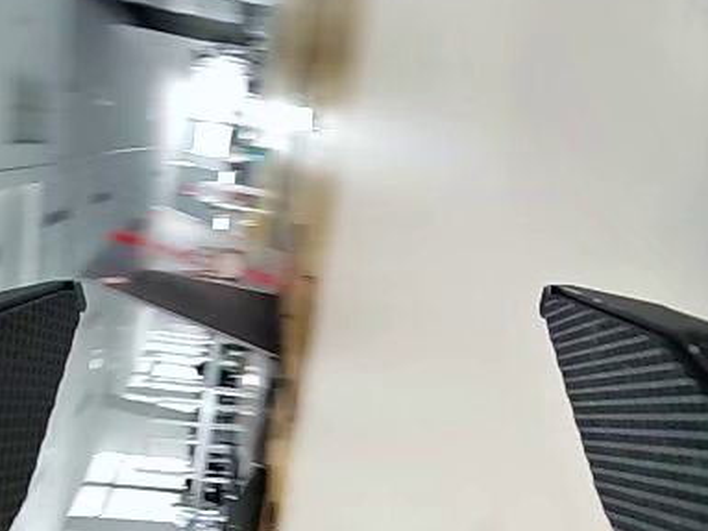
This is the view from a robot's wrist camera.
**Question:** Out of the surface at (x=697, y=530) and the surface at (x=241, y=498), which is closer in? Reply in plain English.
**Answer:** When the surface at (x=697, y=530) and the surface at (x=241, y=498) are compared by distance to the camera, the closer is the surface at (x=697, y=530).

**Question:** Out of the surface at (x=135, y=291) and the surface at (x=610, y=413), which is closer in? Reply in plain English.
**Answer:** When the surface at (x=135, y=291) and the surface at (x=610, y=413) are compared by distance to the camera, the closer is the surface at (x=610, y=413).

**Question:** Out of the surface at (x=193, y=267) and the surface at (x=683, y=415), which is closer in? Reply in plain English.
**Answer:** When the surface at (x=193, y=267) and the surface at (x=683, y=415) are compared by distance to the camera, the closer is the surface at (x=683, y=415).

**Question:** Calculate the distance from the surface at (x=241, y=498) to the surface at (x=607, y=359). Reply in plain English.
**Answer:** The segment joining the surface at (x=241, y=498) and the surface at (x=607, y=359) has a length of 614 millimeters.

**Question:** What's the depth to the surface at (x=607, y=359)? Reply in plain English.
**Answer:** From the viewpoint of this photo, the surface at (x=607, y=359) is 81 millimeters away.

